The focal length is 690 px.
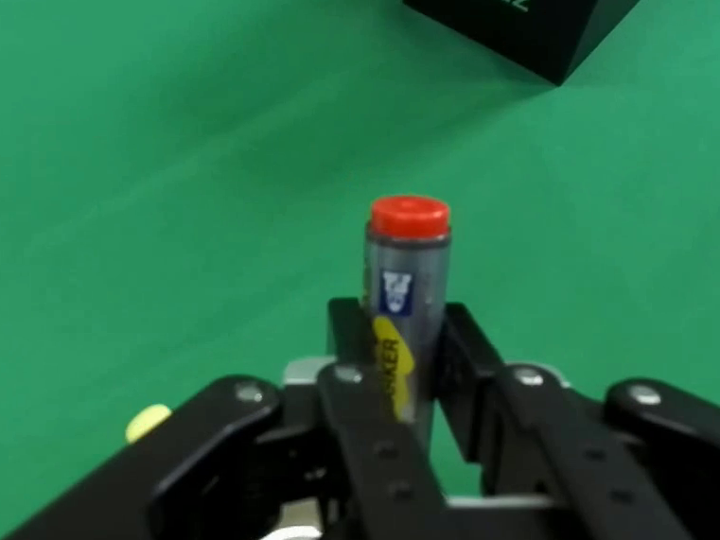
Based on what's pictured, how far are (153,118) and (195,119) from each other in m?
0.022

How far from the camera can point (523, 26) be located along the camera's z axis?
35.7 cm

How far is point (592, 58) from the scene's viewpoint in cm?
37.8

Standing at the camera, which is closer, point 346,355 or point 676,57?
point 346,355

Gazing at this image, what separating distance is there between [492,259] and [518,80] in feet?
0.360

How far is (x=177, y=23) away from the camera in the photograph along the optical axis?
389 mm

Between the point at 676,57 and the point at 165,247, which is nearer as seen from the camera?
the point at 165,247

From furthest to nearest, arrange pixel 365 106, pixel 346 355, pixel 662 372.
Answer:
pixel 365 106
pixel 662 372
pixel 346 355

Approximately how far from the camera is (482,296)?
0.307 m

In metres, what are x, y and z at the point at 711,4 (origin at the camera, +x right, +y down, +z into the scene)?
(0.186, -0.143, 0.398)

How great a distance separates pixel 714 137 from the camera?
0.353 metres

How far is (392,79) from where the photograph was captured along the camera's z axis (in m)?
0.369

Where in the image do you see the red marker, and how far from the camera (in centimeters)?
(409, 278), 15.4 centimeters

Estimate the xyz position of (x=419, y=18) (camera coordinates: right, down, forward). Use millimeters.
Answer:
(32, -140, 392)

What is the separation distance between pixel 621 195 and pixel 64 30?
1.025ft

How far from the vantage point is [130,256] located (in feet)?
1.028

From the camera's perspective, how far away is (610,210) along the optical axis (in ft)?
1.086

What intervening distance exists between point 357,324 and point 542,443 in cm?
5.7

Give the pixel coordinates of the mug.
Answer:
[149,422]
